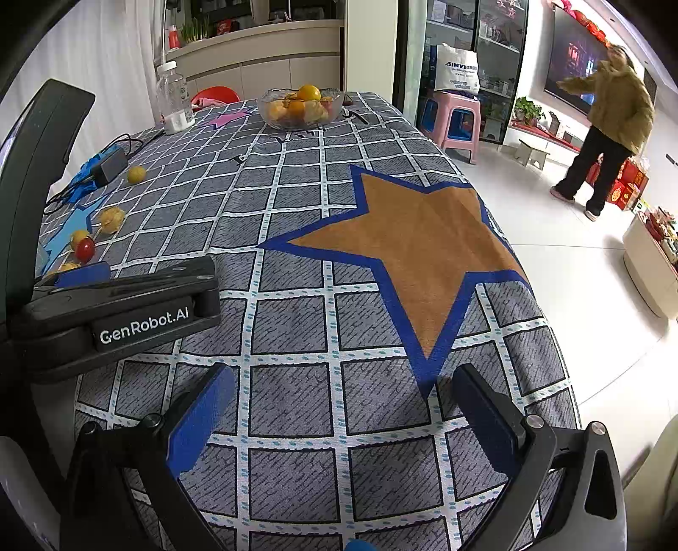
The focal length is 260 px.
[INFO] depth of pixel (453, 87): 109.8 centimeters.
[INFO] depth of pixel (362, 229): 17.2 centimeters.
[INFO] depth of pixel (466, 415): 8.8 centimeters.
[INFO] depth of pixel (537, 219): 112.6 centimeters.
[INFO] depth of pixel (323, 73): 110.8 centimeters.
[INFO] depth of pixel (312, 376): 11.4 centimeters.
